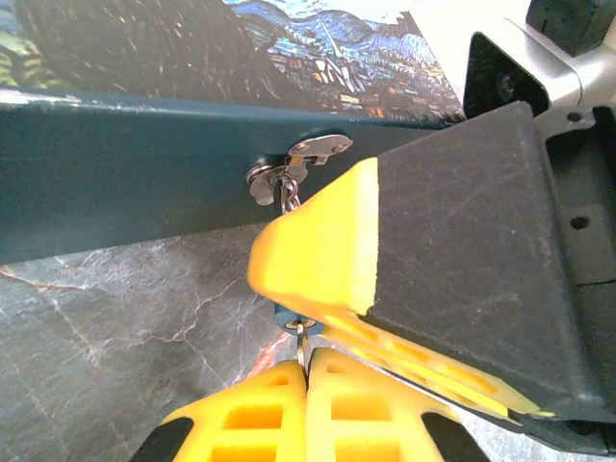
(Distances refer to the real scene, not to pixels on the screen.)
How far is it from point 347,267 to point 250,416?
0.113 feet

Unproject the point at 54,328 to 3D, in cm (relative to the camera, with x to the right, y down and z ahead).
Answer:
(-7.1, 2.8, 10.7)

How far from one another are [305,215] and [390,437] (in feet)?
0.159

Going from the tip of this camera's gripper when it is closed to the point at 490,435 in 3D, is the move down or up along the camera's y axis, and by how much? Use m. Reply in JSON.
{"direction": "down", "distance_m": 0.072}

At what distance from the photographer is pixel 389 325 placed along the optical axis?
68mm

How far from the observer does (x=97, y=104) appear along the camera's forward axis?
65 mm

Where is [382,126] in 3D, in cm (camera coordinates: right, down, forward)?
(2.4, -3.1, 11.3)

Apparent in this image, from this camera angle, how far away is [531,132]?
74 mm

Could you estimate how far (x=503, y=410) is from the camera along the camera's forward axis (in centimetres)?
8.0

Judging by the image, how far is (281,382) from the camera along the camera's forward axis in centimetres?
7.9

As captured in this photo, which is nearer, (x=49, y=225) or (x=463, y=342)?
(x=463, y=342)

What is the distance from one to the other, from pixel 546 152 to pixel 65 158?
0.095 m

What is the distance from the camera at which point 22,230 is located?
93mm

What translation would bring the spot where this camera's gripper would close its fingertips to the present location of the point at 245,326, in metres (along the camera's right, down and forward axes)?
(-0.023, 0.001, 0.049)

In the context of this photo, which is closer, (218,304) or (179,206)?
(179,206)

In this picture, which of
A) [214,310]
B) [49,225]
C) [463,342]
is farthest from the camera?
[214,310]

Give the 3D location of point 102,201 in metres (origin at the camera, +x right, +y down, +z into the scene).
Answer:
(-0.050, -0.008, 0.094)

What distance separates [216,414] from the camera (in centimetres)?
6.7

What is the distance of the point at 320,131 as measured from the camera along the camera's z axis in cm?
10.1

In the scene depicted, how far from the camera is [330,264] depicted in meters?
0.078

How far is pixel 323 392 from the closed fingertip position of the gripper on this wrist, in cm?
2.2

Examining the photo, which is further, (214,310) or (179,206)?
(214,310)

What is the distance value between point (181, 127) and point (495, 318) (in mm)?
68

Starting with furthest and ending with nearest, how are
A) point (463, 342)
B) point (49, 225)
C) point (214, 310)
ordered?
point (214, 310) > point (49, 225) > point (463, 342)

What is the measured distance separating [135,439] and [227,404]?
0.057 metres

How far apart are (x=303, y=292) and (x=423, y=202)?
1.20 inches

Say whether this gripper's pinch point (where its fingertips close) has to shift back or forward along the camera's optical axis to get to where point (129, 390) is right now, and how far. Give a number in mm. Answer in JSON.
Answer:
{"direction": "forward", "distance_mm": 18}
